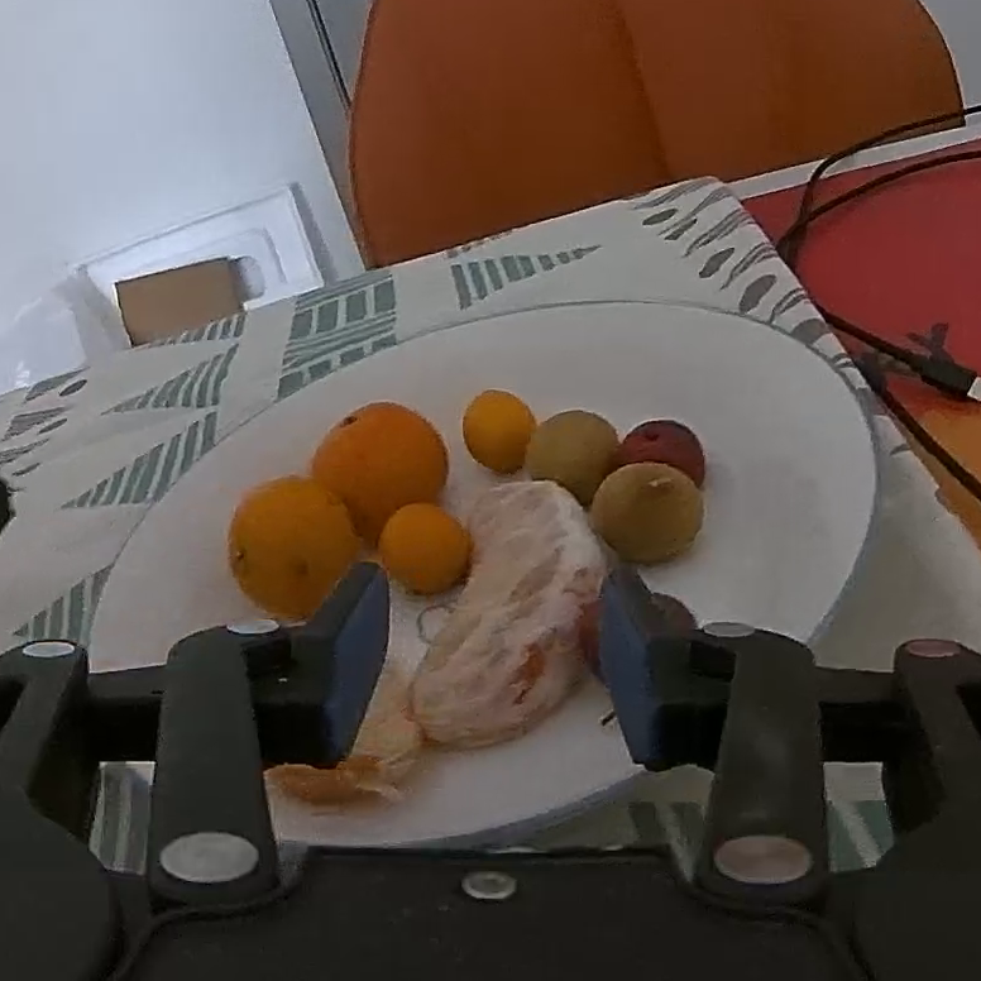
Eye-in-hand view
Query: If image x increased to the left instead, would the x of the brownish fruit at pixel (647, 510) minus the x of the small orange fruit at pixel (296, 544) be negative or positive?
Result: negative
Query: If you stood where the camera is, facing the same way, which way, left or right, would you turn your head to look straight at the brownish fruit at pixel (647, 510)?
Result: right
